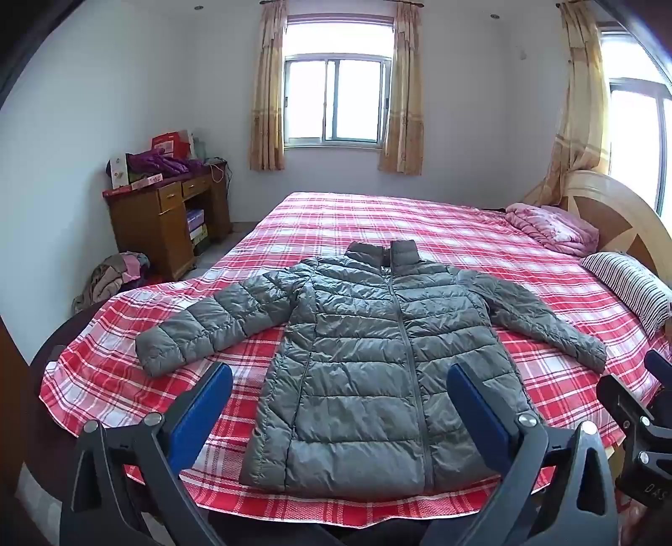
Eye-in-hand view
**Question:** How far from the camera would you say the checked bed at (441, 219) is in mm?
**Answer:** It's about 1232 millimetres away.

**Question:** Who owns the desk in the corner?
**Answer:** Can't tell from the photo.

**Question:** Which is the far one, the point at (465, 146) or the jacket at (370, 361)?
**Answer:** The farther one is the point at (465, 146).

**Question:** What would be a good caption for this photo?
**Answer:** A grey puffer jacket lies spread out on a bed with a red and white checked cover, with robot grippers in front.

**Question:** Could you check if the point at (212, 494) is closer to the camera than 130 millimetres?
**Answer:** no

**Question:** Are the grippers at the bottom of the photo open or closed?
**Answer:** The gripper jaws with the blue pads are wide open.

